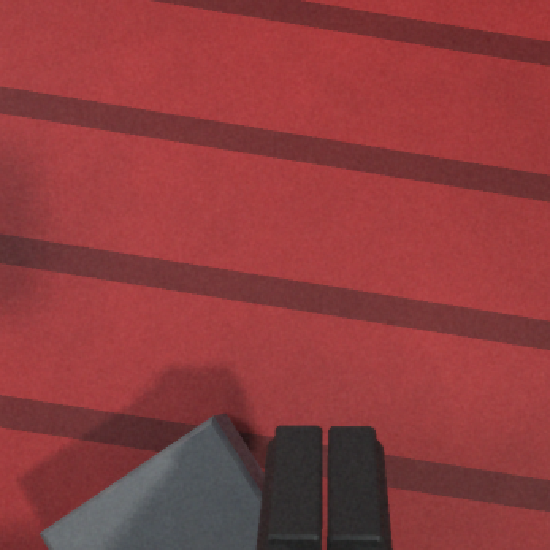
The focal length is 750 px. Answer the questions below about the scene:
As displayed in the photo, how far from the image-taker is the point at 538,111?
0.685 feet

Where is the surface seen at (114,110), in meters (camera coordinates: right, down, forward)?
(-0.044, -0.046, 0.209)

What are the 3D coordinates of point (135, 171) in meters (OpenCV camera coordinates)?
(-0.038, -0.028, 0.206)

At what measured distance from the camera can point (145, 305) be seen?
0.657 ft

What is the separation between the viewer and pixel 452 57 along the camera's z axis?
0.694 ft

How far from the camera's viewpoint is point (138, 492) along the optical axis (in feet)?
0.50

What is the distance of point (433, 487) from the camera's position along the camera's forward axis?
0.19 meters

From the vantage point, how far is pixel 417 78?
0.21 meters

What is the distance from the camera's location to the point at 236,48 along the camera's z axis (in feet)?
0.70

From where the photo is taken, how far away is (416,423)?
195 millimetres

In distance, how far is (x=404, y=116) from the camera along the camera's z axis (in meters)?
0.21
